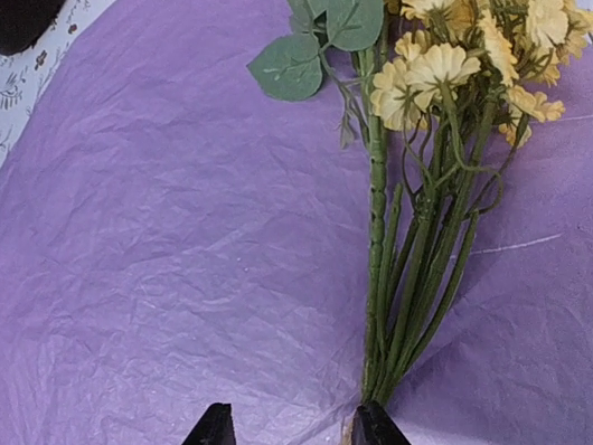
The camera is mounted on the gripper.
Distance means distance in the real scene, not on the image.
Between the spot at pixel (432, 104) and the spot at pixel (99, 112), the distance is 18.1 cm.
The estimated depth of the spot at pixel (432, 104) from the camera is 11.2 cm.
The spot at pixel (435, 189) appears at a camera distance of 11.6 cm.
